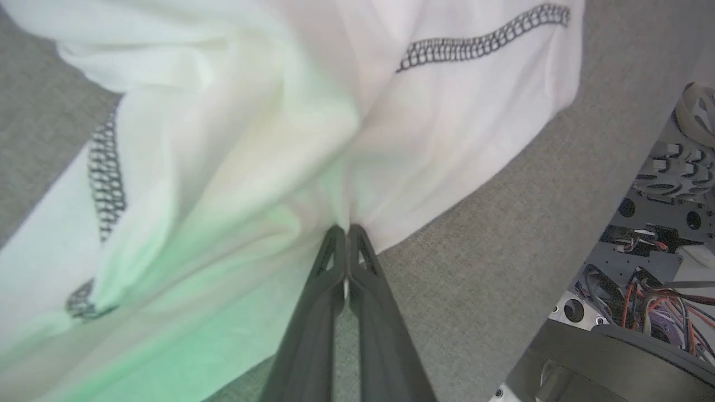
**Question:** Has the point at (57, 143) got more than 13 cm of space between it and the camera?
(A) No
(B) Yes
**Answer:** (A) No

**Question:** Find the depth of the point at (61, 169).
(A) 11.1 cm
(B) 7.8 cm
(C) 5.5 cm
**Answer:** (B) 7.8 cm

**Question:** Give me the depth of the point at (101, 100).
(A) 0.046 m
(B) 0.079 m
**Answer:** (B) 0.079 m

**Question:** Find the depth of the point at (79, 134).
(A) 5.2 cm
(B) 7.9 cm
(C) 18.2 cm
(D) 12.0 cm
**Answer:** (B) 7.9 cm

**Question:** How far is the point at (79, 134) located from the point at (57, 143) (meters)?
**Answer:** 0.008 m

